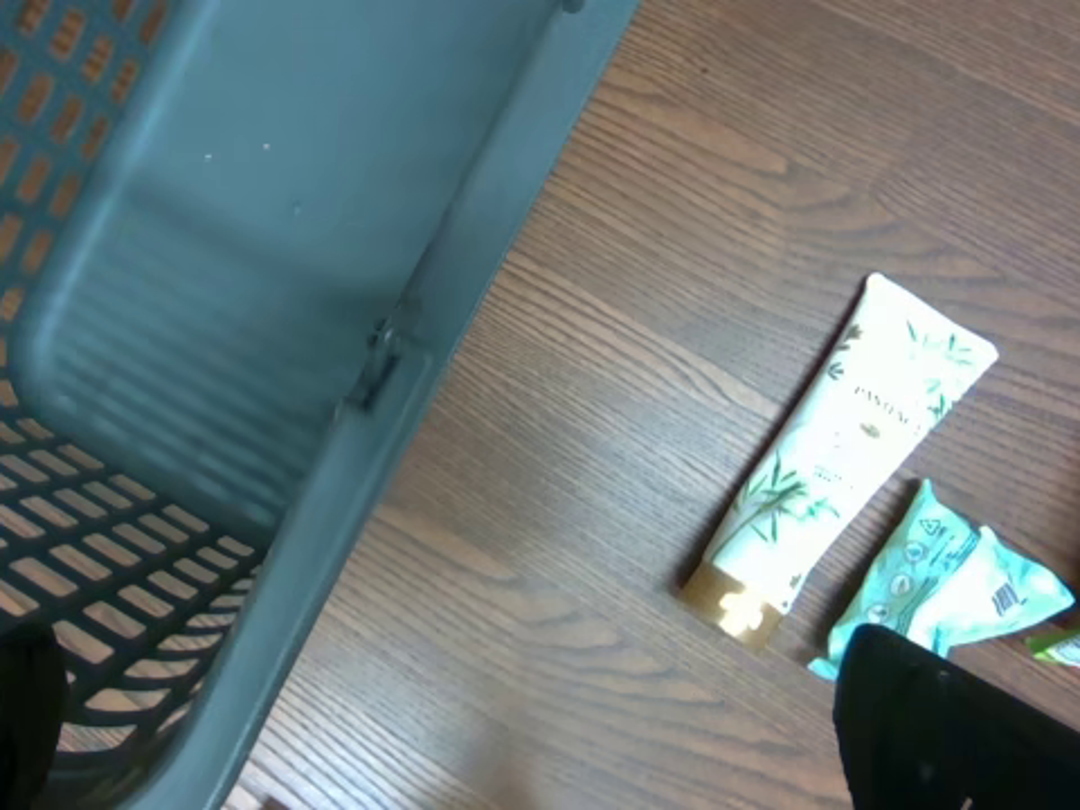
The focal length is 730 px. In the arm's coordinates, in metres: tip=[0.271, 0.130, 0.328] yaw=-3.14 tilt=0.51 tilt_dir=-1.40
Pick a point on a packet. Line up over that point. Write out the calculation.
Packet: at (955, 588)
Going straight down, the gripper lands at: (492, 493)
Gap right in the image ≈ 0.235 m
Gap up in the image ≈ -0.041 m
Image right, in the arm's axes = (cos(yaw), sin(yaw)) = (cos(-3.14), sin(-3.14)) = (-1.000, -0.002)
Image up, in the arm's axes = (-sin(yaw), cos(yaw)) = (0.002, -1.000)
Move = gap right × image right + gap up × image up = 0.235 × (-1.000, -0.002) + (-0.041) × (0.002, -1.000) = (-0.235, 0.041) m
Goal = tip + move = (0.271, 0.130) + (-0.235, 0.041) = (0.036, 0.171) m
Distance to move = √((-0.235)² + 0.041²) = 0.239 m
Already lined up (within 0.02 m)? 0.239 ≥ 0.02, so no
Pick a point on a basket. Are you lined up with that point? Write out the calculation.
Basket: at (118, 223)
Going straight down, the gripper lands at: (492, 493)
Gap right in the image ≈ -0.240 m
Gap up in the image ≈ 0.166 m
Image right, in the arm's axes = (cos(yaw), sin(yaw)) = (cos(-3.14), sin(-3.14)) = (-1.000, -0.002)
Image up, in the arm's axes = (-sin(yaw), cos(yaw)) = (0.002, -1.000)
Move = gap right × image right + gap up × image up = -0.240 × (-1.000, -0.002) + 0.166 × (0.002, -1.000) = (0.240, -0.166) m
Goal = tip + move = (0.271, 0.130) + (0.240, -0.166) = (0.511, -0.036) m
Distance to move = √(0.240² + (-0.166)²) = 0.292 m
Lined up (within 0.02 m)? 0.292 ≥ 0.02, so no
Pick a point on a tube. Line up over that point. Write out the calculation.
Tube: at (910, 361)
Going straight down, the gripper lands at: (492, 493)
Gap right in the image ≈ 0.224 m
Gap up in the image ≈ 0.077 m
Image right, in the arm's axes = (cos(yaw), sin(yaw)) = (cos(-3.14), sin(-3.14)) = (-1.000, -0.002)
Image up, in the arm's axes = (-sin(yaw), cos(yaw)) = (0.002, -1.000)
Move = gap right × image right + gap up × image up = 0.224 × (-1.000, -0.002) + 0.077 × (0.002, -1.000) = (-0.224, -0.077) m
Goal = tip + move = (0.271, 0.130) + (-0.224, -0.077) = (0.047, 0.053) m
Distance to move = √((-0.224)² + (-0.077)²) = 0.237 m
Already lined up (within 0.02 m)? 0.237 ≥ 0.02, so no
